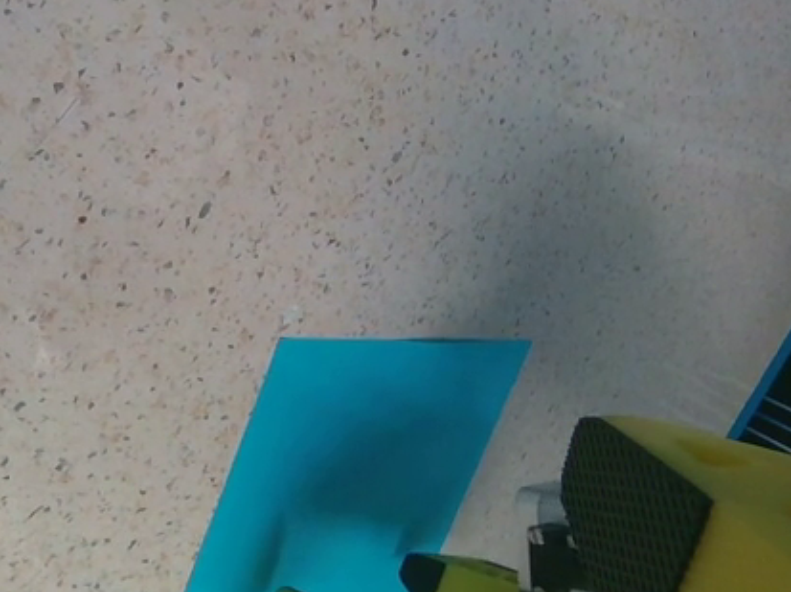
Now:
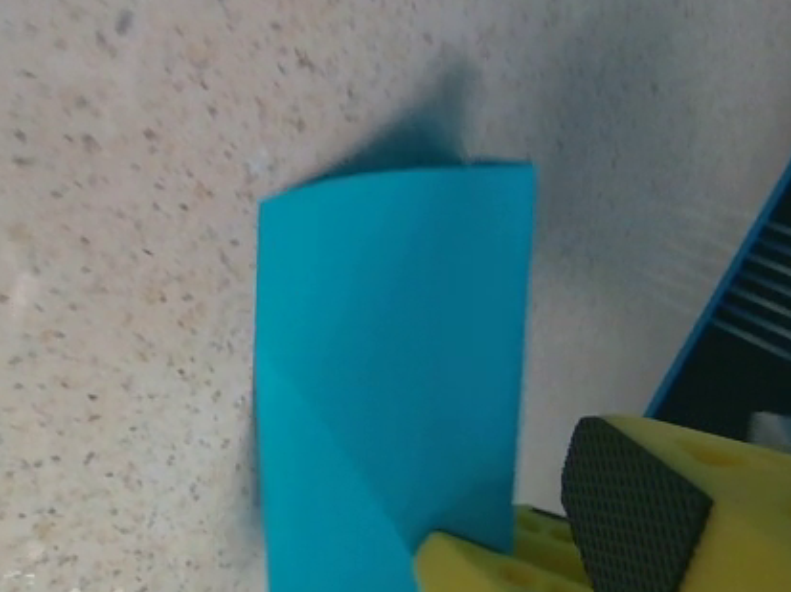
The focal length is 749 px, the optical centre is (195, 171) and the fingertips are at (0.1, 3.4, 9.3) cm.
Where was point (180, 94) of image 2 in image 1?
[238, 262]
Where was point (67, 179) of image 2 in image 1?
[151, 319]
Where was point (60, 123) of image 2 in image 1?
[151, 279]
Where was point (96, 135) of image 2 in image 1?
[174, 288]
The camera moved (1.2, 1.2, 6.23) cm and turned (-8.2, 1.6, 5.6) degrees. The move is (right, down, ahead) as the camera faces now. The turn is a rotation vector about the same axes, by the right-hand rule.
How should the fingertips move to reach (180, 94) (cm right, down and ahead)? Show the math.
Match in image 1: (238, 262)
Lens distortion: small
Without the rotation = (238, 262) rotated by (8.2, -1.6, -5.6) degrees = (220, 151)
Parallax in y = 151 - 94 = 57 px
Pixels from centre = 151 - 171 = -20 px
Depth = (focal length × move down - pixels from centre × move ahead) / parallax = (749 × 1.2 - (-20) × 6.23) / 57 = (898.8 - (-124.6)) / 57 = 1023.4 / 57 = 18.0 cm
Right of the camera = (x - centre x) × depth / focal length = (180 - 195) × 18.0 / 749 = -0.4 cm
Down from the camera = (y - centre y) × depth / focal length = (94 - 171) × 18.0 / 749 = -1.9 cm
From the fingertips = (right, down, depth) - fingertips = (-0.4, -1.9, 18.0) - (0.1, 3.4, 9.3) = (-0.5, -5.3, 8.7) cm
Would the fingertips close on that exact spot? no
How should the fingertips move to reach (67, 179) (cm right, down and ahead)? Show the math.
Match in image 1: (151, 319)
Lens distortion: small
Without the rotation = (151, 319) rotated by (8.2, -1.6, -5.6) degrees = (140, 215)
Parallax in x = 140 - 67 = 73 px
Pixels from centre = 140 - 195 = -55 px
Depth = (focal length × move right - pixels from centre × move ahead) / parallax = (749 × 1.2 - (-55) × 6.23) / 73 = (898.8 - (-342.65)) / 73 = 1241.45 / 73 = 17.0 cm
Right of the camera = (x - centre x) × depth / focal length = (67 - 195) × 17.0 / 749 = -2.9 cm
Down from the camera = (y - centre y) × depth / focal length = (179 - 171) × 17.0 / 749 = 0.2 cm
From the fingertips = (right, down, depth) - fingertips = (-2.9, 0.2, 17.0) - (0.1, 3.4, 9.3) = (-3.0, -3.2, 7.7) cm
Would the fingertips close on that exact spot? no
